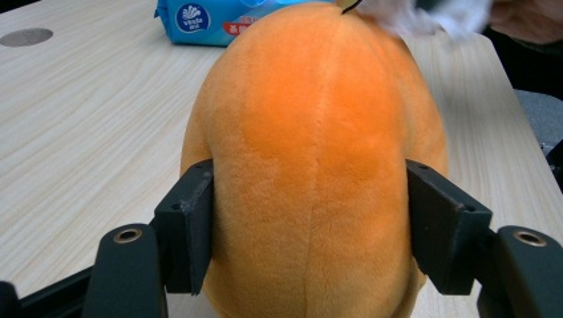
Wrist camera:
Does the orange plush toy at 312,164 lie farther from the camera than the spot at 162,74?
No.
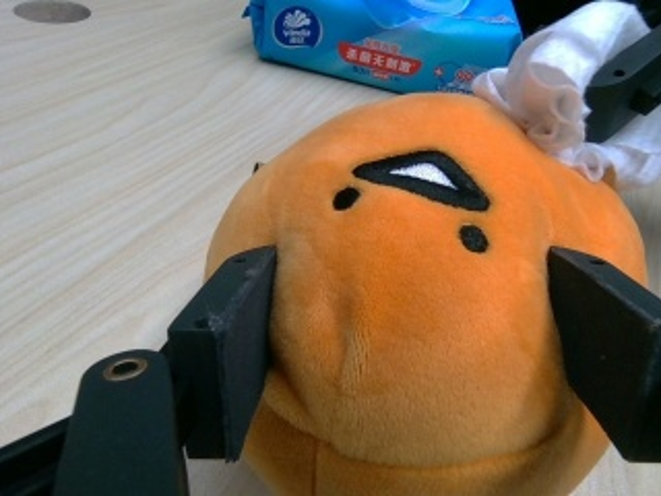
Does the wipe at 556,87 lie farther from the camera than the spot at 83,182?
No.
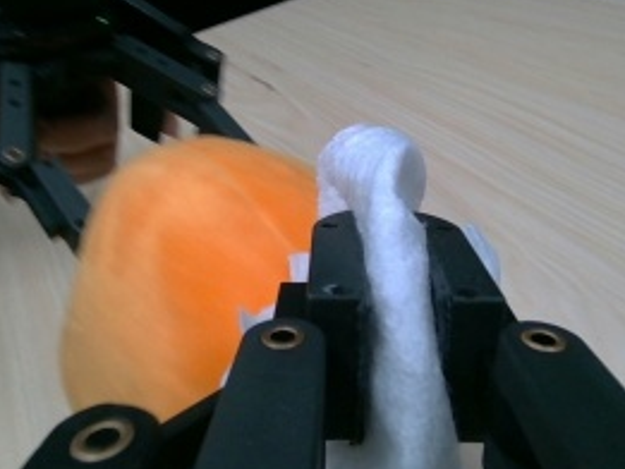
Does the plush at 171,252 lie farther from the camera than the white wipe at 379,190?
Yes.
